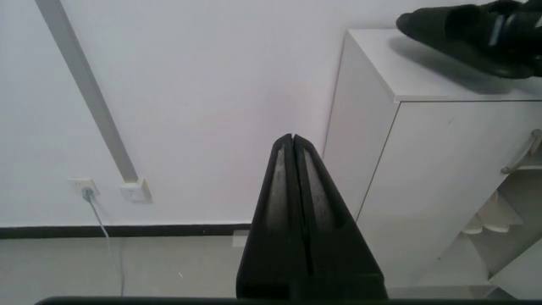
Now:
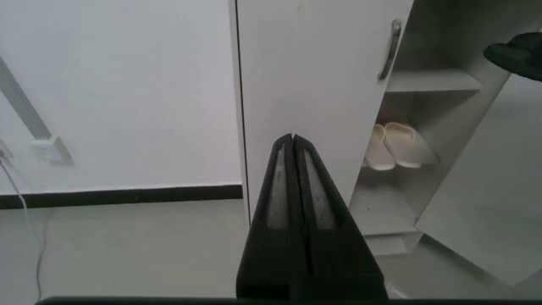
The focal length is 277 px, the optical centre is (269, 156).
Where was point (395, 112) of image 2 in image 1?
hidden
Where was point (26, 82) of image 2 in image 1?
[129, 136]
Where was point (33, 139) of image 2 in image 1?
[123, 182]
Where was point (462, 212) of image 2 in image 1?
out of view
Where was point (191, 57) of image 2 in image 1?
[288, 117]
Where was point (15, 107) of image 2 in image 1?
[116, 157]
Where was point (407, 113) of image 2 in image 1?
hidden
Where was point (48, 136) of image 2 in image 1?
[136, 179]
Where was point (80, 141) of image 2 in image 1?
[165, 184]
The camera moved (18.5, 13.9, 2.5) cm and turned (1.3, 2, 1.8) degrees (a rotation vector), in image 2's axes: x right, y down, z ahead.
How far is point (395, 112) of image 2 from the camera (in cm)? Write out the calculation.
Same point in image 1: hidden, so can't triangulate
Depth ≈ 71.8 cm
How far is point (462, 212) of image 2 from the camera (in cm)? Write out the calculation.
Same point in image 1: out of view, so can't triangulate
Depth ≈ 57.6 cm
